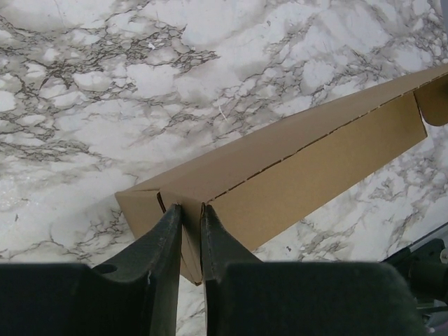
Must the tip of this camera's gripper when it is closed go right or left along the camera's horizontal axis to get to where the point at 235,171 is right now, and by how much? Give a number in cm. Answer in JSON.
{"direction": "right", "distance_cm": 2.3}

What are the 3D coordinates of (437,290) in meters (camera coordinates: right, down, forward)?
(0.347, 0.199, 0.507)

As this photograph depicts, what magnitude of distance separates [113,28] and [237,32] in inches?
6.53

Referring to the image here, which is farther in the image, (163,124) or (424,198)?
(424,198)

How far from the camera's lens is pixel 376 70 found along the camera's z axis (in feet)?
1.81

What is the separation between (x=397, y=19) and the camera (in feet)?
1.92

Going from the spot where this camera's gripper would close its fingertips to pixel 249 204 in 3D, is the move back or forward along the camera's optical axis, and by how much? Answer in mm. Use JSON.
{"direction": "forward", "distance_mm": 44}

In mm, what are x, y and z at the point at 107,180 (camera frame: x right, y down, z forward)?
(-130, 14, 330)

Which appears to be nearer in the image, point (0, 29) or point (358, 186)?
point (0, 29)

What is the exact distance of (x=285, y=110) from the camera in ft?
1.48

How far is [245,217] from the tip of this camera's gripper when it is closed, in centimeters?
5.4

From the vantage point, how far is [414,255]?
0.56 m

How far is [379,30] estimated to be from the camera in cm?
56.0

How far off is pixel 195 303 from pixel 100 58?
311 mm

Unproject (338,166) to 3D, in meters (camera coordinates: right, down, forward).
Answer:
(0.087, -0.001, 0.236)

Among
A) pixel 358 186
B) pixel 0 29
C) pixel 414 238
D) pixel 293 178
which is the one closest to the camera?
pixel 293 178

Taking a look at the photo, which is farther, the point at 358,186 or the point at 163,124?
the point at 358,186

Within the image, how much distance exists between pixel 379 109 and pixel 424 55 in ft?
1.60

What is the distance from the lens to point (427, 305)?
1.794 ft

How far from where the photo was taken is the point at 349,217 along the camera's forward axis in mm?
501

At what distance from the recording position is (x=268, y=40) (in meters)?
0.44

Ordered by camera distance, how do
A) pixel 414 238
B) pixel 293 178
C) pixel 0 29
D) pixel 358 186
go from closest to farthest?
pixel 293 178, pixel 0 29, pixel 358 186, pixel 414 238

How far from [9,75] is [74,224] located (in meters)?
0.17

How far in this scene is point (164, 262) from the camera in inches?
3.14

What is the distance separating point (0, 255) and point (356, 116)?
1.136ft

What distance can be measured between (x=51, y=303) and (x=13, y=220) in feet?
1.05

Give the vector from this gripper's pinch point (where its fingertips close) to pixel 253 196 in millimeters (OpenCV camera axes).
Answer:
(34, -3, 44)
